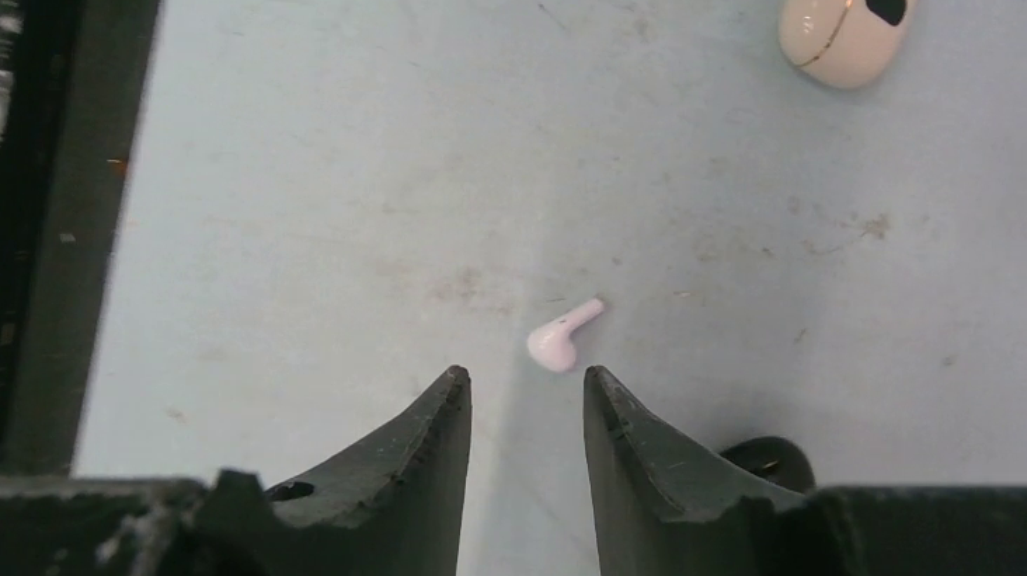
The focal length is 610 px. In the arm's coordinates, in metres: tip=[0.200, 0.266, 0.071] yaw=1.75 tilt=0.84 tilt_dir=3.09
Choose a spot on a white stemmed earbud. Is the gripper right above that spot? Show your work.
White stemmed earbud: pixel (549, 342)
Where the gripper would land: (481, 346)
Gap right in the picture ≈ 0.022 m
Gap up in the picture ≈ 0.002 m
Picture right, in the arm's axes = (cos(yaw), sin(yaw)) = (cos(1.75), sin(1.75)) = (-0.178, 0.984)
Picture up, in the arm's axes = (-sin(yaw), cos(yaw)) = (-0.984, -0.178)
Move = gap right · picture right + gap up · picture up = 0.022 · (-0.178, 0.984) + 0.002 · (-0.984, -0.178) = (-0.006, 0.021) m
New position = tip + move = (0.200, 0.266) + (-0.006, 0.021) = (0.194, 0.287) m
Length of the move = √((-0.006)² + 0.021²) = 0.022 m
Lined up (within 0.02 m)? 0.022 ≥ 0.02, so no
